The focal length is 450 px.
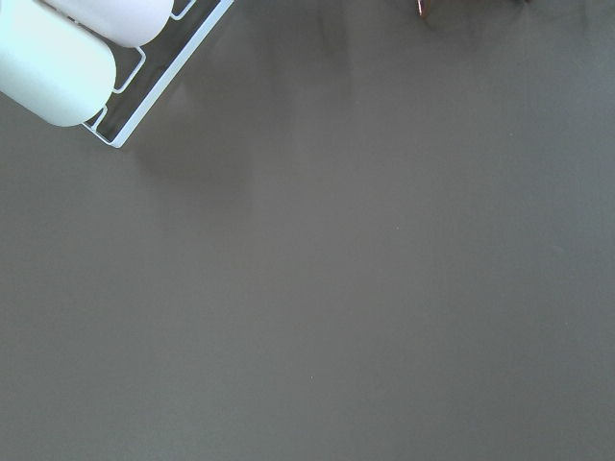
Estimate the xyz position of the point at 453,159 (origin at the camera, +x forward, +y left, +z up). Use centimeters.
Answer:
(38.0, -12.3, 6.2)

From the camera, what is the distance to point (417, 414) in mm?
370

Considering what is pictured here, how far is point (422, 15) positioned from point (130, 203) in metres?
0.311

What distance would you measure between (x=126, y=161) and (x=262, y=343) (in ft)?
0.688

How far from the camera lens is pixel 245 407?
38.8 cm

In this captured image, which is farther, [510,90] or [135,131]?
[135,131]

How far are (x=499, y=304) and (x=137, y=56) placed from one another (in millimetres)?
391

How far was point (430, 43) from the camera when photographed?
389mm

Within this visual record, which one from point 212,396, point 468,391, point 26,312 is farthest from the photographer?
point 26,312

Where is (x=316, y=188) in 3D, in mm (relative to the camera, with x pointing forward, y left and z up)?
(393, -8, 39)

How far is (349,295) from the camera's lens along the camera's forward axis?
384mm

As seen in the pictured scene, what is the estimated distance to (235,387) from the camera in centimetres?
39.0

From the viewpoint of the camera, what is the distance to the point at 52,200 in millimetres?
422

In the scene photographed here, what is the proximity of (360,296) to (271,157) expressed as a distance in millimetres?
146

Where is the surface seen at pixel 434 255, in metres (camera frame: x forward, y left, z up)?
(0.377, -0.107, -0.019)

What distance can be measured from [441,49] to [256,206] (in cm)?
21.1

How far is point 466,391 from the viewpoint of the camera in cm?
36.7

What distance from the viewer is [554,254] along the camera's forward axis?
0.365 metres

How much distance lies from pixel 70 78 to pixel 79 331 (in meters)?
0.224

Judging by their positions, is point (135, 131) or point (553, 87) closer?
point (553, 87)

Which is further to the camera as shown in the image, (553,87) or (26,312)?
(26,312)

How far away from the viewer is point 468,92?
0.382 meters

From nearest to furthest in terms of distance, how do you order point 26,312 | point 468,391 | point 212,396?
point 468,391 → point 212,396 → point 26,312
